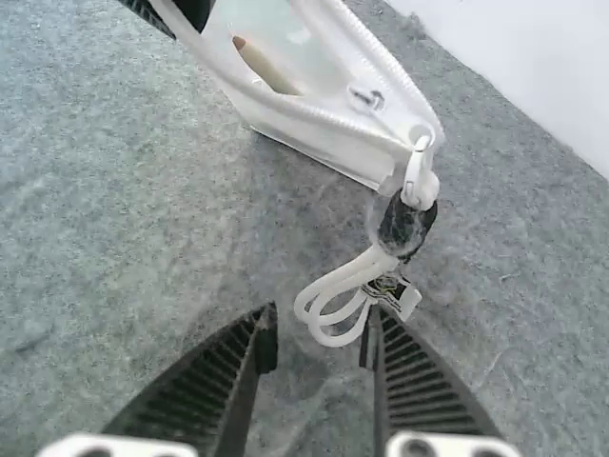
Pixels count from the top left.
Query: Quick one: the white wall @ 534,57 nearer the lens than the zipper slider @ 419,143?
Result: no
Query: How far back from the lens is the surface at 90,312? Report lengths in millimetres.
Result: 234 mm
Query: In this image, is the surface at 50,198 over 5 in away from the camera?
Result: yes
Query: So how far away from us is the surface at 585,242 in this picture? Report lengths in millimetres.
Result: 334 mm
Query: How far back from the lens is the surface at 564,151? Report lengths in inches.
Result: 15.5 in
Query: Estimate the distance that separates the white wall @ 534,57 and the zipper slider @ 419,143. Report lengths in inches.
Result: 13.4 in
